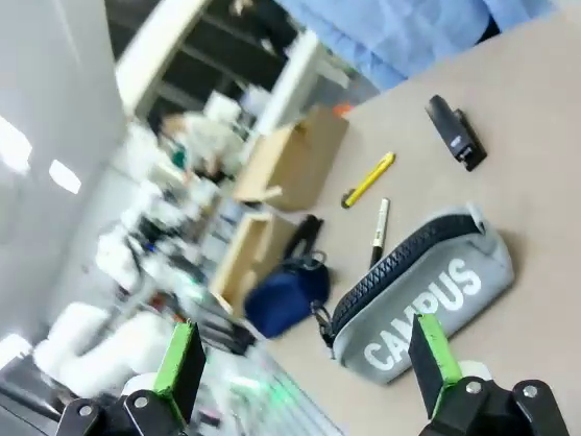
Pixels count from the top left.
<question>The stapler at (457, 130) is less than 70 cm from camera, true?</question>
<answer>yes</answer>
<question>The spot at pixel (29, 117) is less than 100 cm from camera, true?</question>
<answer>no</answer>
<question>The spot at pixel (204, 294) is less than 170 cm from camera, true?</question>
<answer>no</answer>
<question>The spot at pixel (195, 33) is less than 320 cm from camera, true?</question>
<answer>no</answer>
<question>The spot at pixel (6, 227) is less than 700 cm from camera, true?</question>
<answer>yes</answer>
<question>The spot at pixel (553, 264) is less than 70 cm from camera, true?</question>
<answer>yes</answer>
